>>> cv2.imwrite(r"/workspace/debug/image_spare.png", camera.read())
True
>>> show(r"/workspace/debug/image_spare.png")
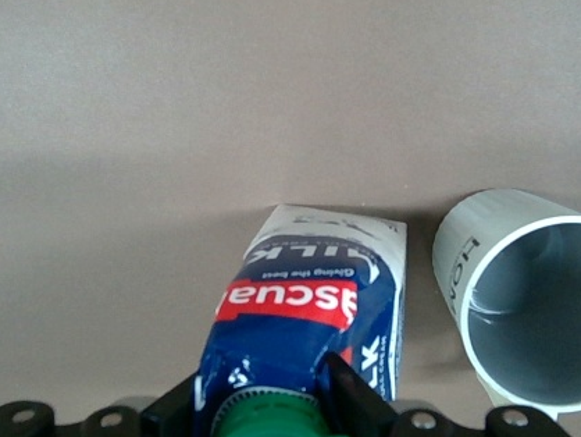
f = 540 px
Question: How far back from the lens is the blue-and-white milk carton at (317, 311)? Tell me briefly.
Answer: Depth: 0.144 meters.

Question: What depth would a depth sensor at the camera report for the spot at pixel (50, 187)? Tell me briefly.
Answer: That's 0.327 meters.

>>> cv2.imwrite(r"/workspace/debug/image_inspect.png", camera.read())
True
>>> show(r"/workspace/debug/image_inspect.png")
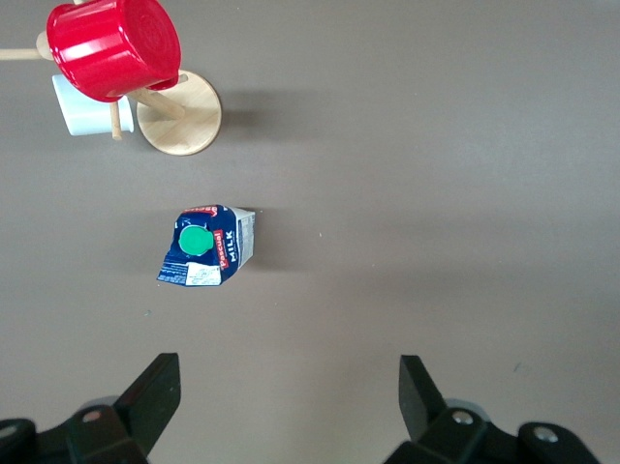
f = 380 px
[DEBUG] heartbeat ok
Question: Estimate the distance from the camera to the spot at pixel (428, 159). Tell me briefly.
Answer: Roughly 0.582 meters.

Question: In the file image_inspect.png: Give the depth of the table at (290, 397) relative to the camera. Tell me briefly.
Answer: Its depth is about 0.637 meters.

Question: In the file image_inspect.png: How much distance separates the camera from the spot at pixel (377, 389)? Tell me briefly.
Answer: 0.636 meters from the camera.

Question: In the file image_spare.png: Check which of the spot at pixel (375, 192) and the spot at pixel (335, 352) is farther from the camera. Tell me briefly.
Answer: The spot at pixel (375, 192) is further away.

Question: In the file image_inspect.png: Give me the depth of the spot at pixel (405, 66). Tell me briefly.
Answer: Maybe 0.563 meters.

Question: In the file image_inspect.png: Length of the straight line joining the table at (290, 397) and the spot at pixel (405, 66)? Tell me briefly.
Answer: Roughly 0.563 meters in a straight line.

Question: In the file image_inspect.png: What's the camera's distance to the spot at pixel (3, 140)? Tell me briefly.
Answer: Approximately 0.573 meters.

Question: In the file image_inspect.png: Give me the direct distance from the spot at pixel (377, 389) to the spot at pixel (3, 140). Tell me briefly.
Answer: 0.717 meters

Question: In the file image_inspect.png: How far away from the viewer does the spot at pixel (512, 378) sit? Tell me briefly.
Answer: It's about 0.635 meters away.

